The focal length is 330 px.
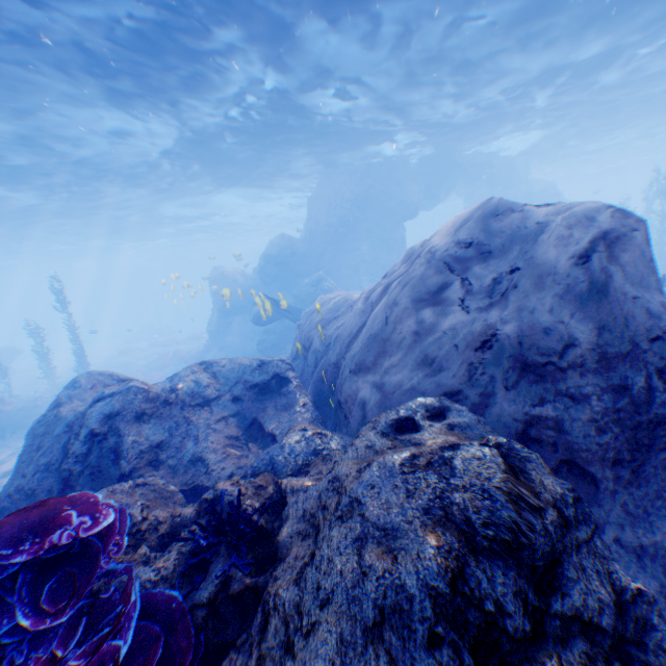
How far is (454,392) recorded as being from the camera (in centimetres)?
363

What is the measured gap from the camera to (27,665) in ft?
6.23

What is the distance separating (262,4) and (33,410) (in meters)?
20.8

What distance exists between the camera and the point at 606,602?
1.54 m

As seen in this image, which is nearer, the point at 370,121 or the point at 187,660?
the point at 187,660

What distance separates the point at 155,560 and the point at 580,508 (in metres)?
2.98

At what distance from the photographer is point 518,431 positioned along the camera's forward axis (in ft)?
10.3

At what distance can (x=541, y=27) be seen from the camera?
12664mm

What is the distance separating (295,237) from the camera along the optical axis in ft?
85.6

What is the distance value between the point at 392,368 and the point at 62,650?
12.3ft

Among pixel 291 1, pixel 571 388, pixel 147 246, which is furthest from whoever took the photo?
pixel 147 246

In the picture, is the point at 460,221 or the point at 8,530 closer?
the point at 8,530

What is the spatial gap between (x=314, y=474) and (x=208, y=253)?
76.3 metres

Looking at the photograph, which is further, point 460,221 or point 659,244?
point 659,244

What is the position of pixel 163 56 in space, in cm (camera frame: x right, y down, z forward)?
(-553, -904, 1089)

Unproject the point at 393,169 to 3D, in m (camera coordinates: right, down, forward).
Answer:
(4.90, -13.20, 26.83)

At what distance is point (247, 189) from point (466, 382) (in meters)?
28.8

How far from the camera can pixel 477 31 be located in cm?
1227

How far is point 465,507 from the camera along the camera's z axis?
71.9 inches

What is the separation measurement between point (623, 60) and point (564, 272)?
21726mm

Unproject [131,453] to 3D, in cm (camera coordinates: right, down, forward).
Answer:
(-295, 176, 487)

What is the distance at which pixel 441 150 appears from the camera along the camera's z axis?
85.4 feet

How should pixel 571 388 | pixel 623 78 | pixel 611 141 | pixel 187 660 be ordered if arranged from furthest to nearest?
pixel 611 141 → pixel 623 78 → pixel 571 388 → pixel 187 660
